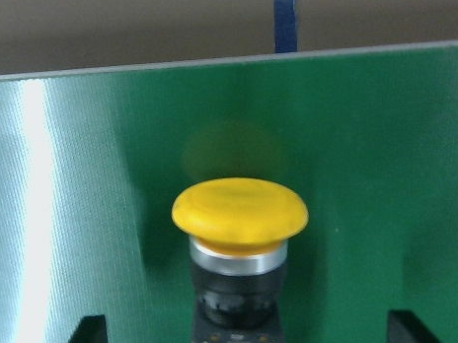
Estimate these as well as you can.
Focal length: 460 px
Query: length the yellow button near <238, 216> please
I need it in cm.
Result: About 4.2 cm, I think.
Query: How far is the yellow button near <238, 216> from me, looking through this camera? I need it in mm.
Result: 134 mm from the camera.
